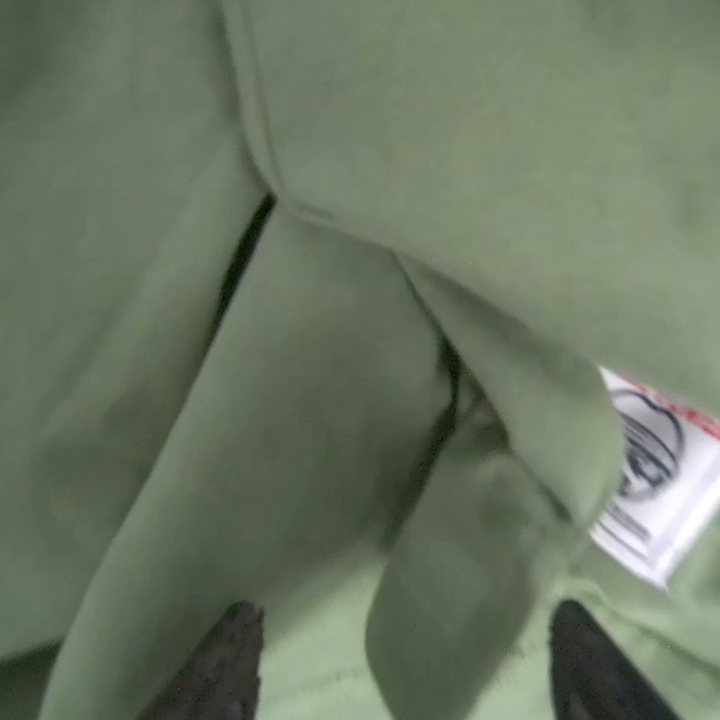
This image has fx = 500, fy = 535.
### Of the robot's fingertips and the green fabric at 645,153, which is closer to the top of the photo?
the green fabric at 645,153

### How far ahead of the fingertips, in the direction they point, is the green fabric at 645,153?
1.9 cm

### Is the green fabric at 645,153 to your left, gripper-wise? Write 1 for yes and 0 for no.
0

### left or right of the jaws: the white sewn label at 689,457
right

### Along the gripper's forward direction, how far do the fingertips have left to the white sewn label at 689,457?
2.2 cm

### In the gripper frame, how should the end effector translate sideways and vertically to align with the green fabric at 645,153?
right: 3.9 cm, up: 7.9 cm

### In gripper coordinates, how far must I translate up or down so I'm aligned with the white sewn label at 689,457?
up: 2.3 cm

